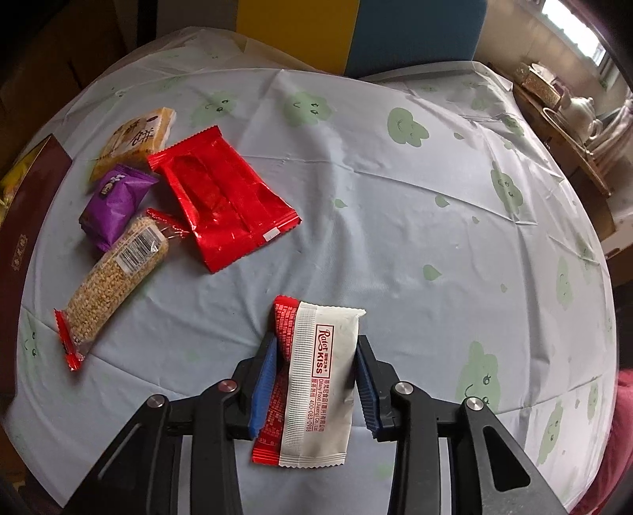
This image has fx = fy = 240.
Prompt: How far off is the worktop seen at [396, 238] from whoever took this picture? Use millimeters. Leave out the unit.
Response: 153

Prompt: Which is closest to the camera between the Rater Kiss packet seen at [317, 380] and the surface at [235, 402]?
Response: surface at [235, 402]

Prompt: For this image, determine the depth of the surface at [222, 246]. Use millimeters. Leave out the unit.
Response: 132

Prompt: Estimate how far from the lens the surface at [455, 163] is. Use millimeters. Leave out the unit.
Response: 189

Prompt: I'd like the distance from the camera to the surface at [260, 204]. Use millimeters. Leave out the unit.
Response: 143

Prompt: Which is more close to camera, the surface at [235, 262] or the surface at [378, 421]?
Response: surface at [378, 421]

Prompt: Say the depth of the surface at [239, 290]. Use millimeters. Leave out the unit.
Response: 132

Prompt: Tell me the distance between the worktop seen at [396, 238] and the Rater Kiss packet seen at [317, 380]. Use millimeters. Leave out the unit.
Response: 102

